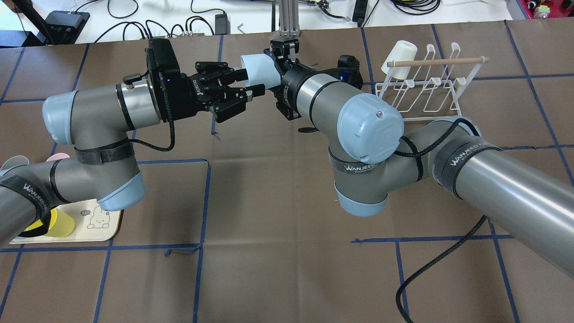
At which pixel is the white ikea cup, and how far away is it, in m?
(403, 50), 0.819 m
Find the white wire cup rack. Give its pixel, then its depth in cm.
(434, 89), 94.9 cm
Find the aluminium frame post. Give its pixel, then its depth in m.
(289, 26), 1.034 m
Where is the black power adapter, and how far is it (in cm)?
(222, 24), 120.9 cm
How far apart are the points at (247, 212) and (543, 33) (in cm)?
110.7
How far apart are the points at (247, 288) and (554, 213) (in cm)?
62.4
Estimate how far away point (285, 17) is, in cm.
99.8
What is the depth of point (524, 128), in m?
0.883
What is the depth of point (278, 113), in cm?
94.7
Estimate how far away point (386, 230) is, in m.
0.788
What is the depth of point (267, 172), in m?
0.867
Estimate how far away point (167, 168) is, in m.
0.894
